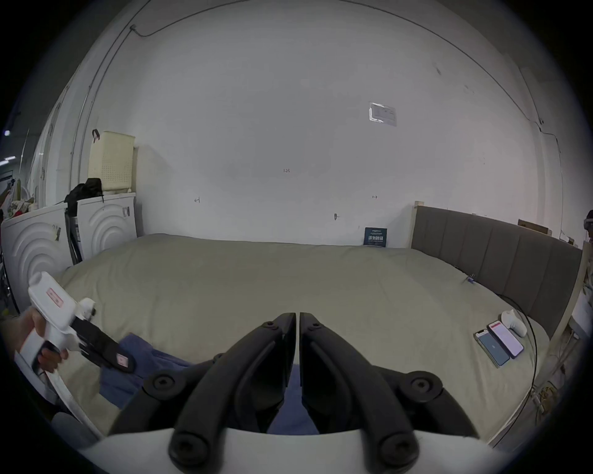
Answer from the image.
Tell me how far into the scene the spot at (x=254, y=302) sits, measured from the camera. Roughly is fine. I'd estimate 46 centimeters.
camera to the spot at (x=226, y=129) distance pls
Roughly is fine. Maybe 100 centimeters.
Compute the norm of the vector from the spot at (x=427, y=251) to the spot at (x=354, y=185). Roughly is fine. I get 64 centimeters.
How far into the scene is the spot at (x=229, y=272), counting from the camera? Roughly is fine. About 64 centimeters from the camera.
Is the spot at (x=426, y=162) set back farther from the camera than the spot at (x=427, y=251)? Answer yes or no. yes
